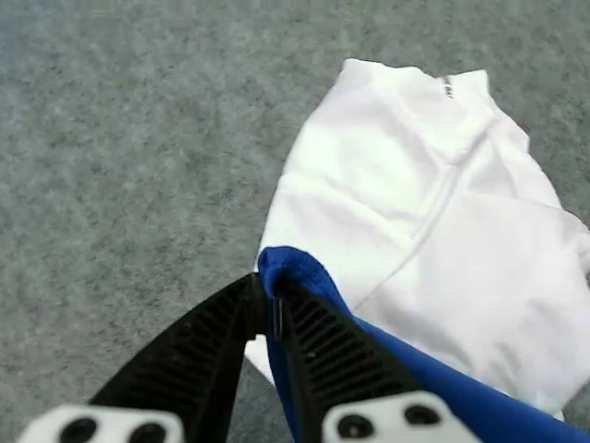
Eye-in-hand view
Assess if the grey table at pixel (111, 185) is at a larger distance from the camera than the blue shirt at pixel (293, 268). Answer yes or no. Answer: Yes.
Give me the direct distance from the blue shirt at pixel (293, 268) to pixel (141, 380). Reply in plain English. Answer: They're about 61 millimetres apart.
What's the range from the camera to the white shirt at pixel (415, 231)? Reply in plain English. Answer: It's 209 millimetres away.
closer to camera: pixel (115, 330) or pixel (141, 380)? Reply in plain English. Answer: Pixel (141, 380) sits closer.
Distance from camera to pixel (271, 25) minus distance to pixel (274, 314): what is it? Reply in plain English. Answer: By about 132 millimetres.
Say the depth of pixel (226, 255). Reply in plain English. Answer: Maybe 223 millimetres.
